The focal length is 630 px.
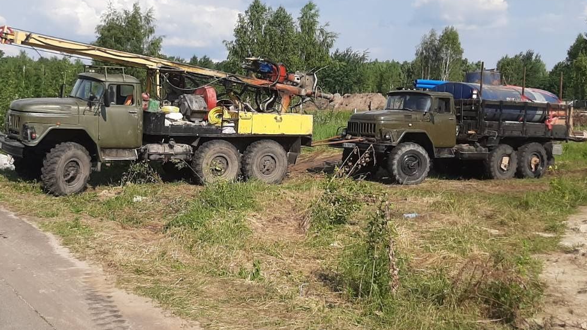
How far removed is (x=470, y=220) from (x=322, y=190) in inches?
89.8

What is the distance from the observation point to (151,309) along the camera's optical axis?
5.54 metres

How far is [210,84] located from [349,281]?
8.12m

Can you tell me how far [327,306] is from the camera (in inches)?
230

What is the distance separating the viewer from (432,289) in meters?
6.14

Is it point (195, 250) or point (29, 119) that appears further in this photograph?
point (29, 119)

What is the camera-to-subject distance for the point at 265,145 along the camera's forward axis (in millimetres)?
13418

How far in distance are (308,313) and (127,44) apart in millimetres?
31489

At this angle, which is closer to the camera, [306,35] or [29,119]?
[29,119]

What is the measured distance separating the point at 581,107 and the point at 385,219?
5317 centimetres

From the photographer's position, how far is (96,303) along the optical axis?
5.61 m

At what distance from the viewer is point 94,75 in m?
11.8

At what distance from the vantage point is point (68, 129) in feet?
36.4

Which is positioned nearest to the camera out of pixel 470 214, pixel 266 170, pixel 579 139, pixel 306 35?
pixel 470 214

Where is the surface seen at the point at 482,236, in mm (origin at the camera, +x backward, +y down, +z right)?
(-8616, 929, 2448)

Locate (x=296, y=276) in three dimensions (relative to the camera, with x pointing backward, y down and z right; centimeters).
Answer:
(-666, 115, 2)

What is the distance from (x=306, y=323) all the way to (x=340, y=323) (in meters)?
0.29

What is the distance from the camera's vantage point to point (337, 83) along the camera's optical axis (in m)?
73.3

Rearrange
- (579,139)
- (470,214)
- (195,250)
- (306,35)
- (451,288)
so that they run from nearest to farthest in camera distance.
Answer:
(451,288), (195,250), (470,214), (579,139), (306,35)

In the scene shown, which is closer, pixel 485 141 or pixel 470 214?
pixel 470 214

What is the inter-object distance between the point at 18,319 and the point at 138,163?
7.05 meters

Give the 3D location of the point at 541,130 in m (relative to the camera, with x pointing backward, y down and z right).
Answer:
(-16.16, -0.87, 6.00)

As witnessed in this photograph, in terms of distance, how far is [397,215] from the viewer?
9.90 meters
